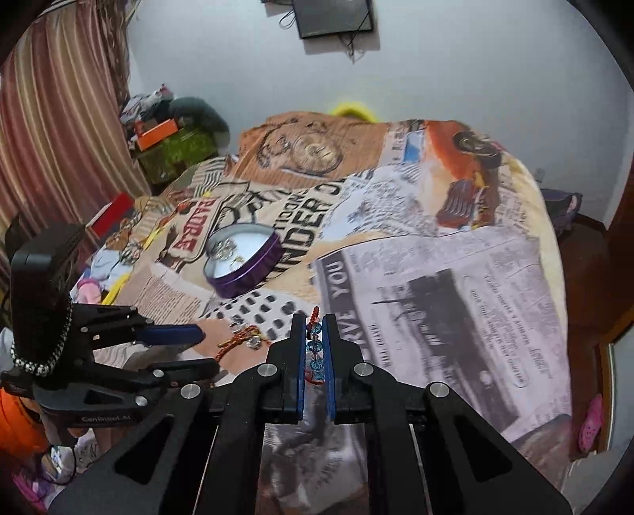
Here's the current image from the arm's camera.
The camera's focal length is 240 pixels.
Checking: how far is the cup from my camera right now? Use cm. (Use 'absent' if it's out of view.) absent
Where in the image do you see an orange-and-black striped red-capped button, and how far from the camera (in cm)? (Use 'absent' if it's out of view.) absent
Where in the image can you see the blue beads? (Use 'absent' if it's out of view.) (315, 345)
